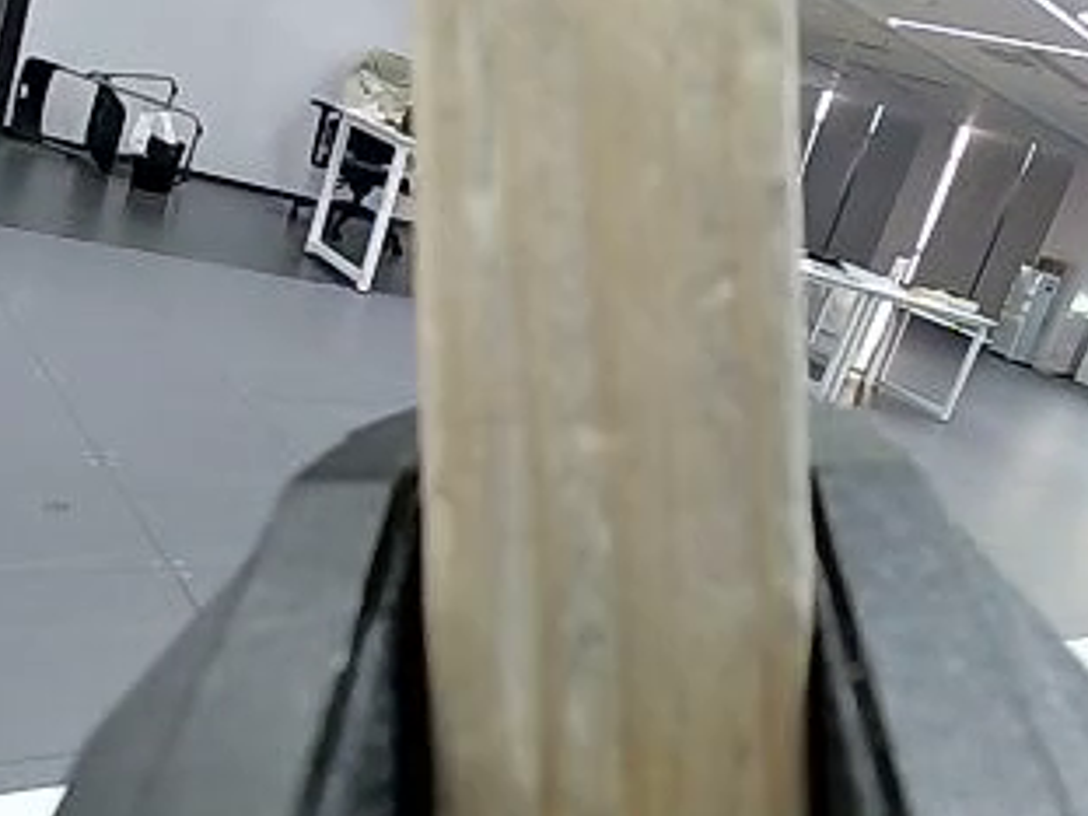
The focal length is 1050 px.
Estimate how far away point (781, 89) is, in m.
0.066
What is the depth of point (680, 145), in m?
0.065
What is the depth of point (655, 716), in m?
0.064
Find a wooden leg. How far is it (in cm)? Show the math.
Pixel: (606, 1)
Opposite edges: (426, 524), (807, 515)
Size in pixels = sqrt((807 - 426)**2 + (524 - 515)**2) = 381 px
Actual size ~ 2.3 cm
Distance from the camera = focal length * actual size / size in pixels = 1050 * 2.3 / 381 = 6.3 cm
